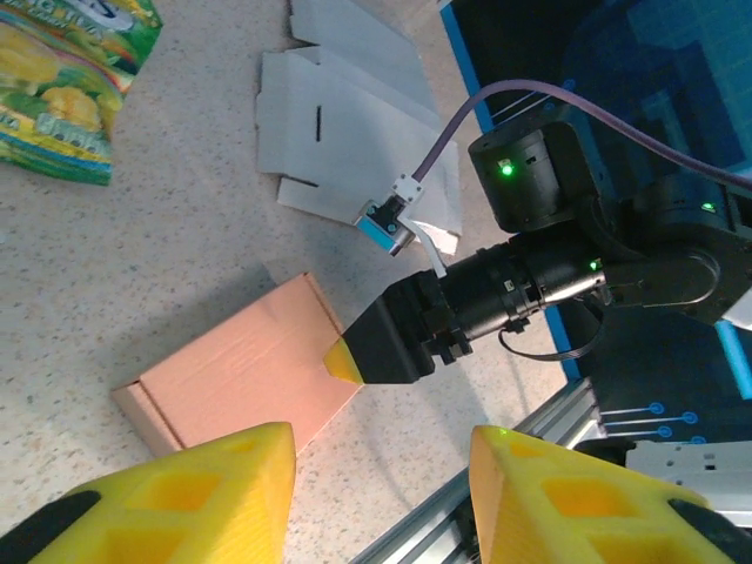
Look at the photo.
- would 300 mm of forward travel leave the gripper short of the green snack bag seen at (x=59, y=94)
Write 1 for yes and 0 for no.
- 0
- Side of the green snack bag seen at (x=59, y=94) with respect to the end effector: left or right?
- Left!
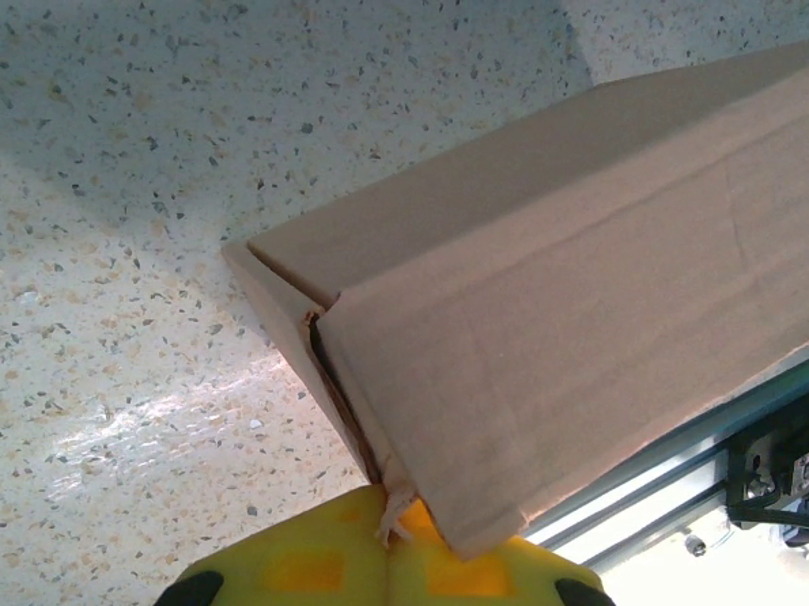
- Side of the box seen at (x=585, y=299) with respect to the end effector: left or right?
- Right!
